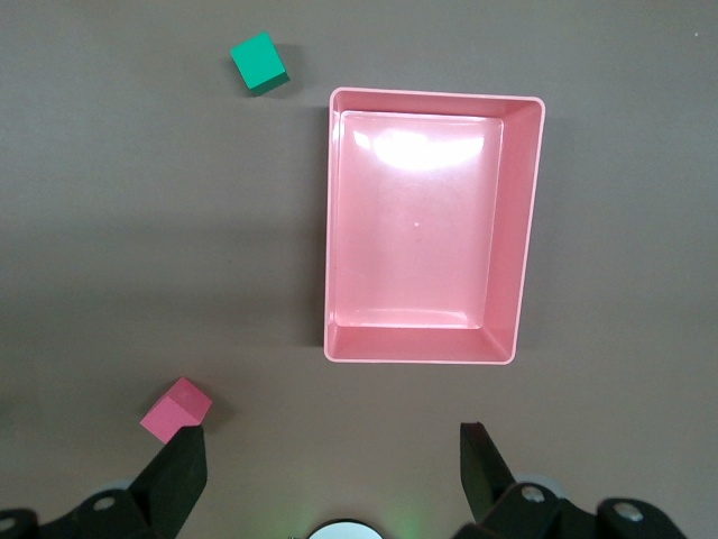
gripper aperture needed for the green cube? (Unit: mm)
roughly 49 millimeters
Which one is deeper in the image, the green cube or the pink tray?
the pink tray
